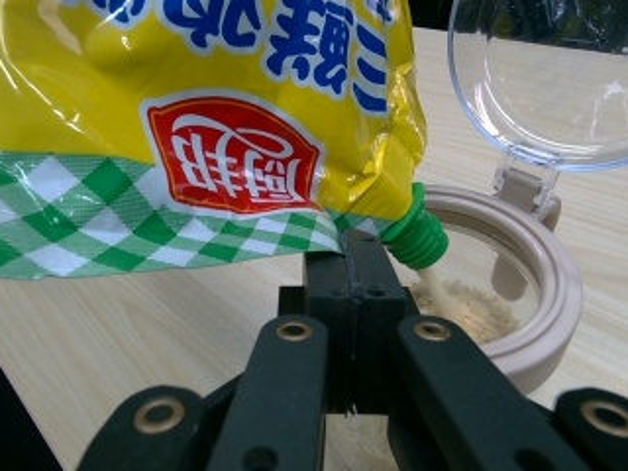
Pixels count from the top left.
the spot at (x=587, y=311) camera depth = 0.224 m
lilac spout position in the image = No lilac spout visible
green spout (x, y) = (x=417, y=236)
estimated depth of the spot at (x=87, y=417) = 0.199 m
